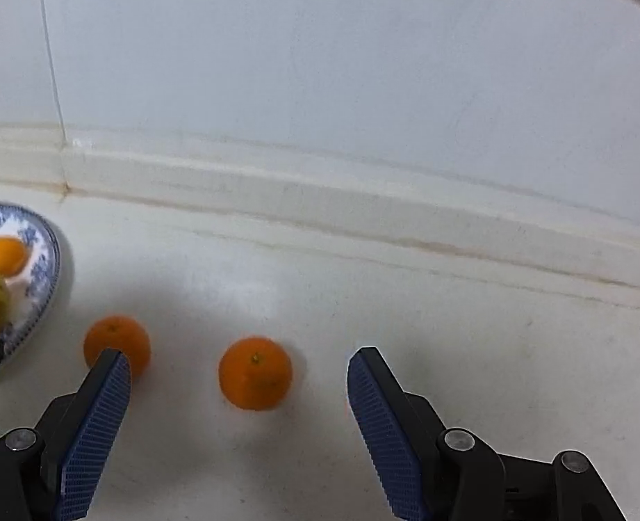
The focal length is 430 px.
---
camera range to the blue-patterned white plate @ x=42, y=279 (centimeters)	25.9
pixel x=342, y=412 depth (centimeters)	24.1
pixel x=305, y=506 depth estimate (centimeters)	19.5
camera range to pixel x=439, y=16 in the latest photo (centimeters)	25.1
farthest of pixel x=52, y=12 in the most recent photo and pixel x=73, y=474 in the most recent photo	pixel x=52, y=12 in the most recent photo
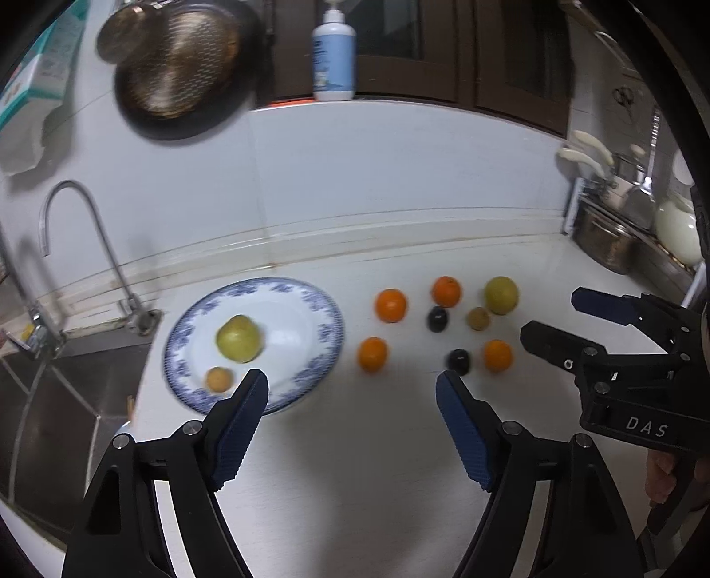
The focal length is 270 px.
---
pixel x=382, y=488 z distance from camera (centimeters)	17.9
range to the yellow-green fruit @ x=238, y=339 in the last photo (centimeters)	26.1
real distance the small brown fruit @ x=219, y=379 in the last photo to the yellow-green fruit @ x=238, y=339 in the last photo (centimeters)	4.7
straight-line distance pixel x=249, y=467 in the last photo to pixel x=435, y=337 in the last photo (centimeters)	24.1
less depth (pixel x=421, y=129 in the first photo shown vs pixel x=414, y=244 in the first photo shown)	pixel x=421, y=129 in the first photo shown
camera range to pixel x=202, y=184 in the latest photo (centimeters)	33.3
